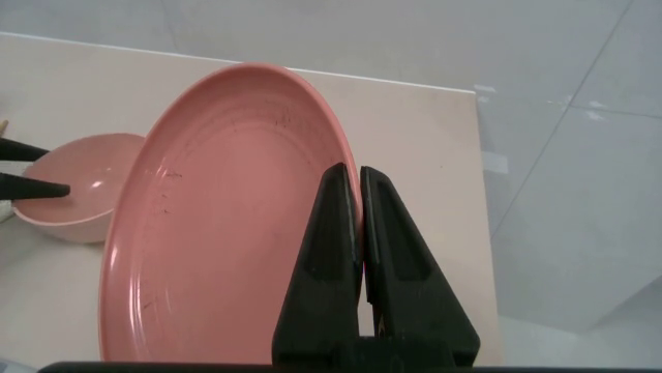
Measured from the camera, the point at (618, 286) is 89.7 cm away.
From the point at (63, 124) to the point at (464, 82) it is 70.6 cm.
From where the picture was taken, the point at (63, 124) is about 56.6 cm away.
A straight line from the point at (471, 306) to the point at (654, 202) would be 64.6 cm long.
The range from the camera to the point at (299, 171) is 16.4 cm.
